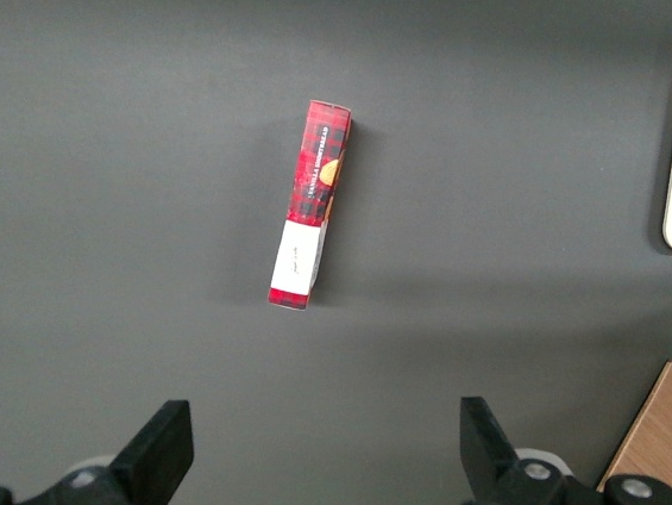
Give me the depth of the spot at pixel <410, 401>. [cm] ~59.0 centimetres
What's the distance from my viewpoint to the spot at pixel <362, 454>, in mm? ~605 millimetres
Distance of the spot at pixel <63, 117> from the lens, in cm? ~54.2 centimetres
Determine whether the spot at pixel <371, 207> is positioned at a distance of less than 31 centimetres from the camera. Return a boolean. false
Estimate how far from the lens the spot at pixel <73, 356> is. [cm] ~59.0 centimetres
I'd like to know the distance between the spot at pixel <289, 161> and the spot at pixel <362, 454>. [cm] ~38.8 centimetres
